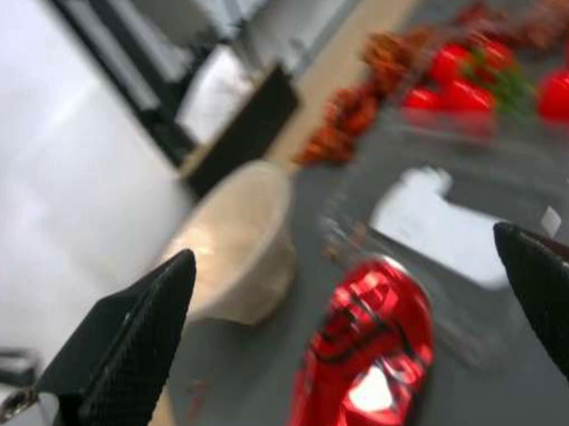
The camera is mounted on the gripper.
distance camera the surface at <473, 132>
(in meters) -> 0.263 meters
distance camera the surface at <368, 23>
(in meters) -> 0.587 meters
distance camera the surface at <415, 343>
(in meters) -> 0.183 meters
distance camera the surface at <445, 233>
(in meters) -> 0.239 meters
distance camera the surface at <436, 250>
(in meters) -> 0.237 meters
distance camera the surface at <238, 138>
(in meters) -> 0.597 meters
